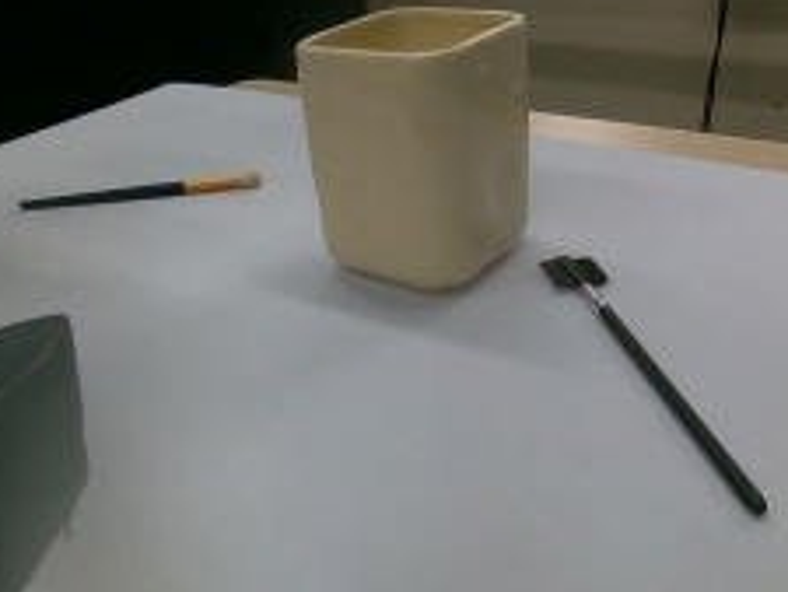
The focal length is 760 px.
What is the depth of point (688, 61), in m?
1.44
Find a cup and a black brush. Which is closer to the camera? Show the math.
Cup: pixel (422, 148), depth ≈ 31.0 cm
Black brush: pixel (663, 387), depth ≈ 27.3 cm
Depths: 27.3 < 31.0
Closer: black brush
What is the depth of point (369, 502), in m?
0.25
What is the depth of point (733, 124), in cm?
145.1
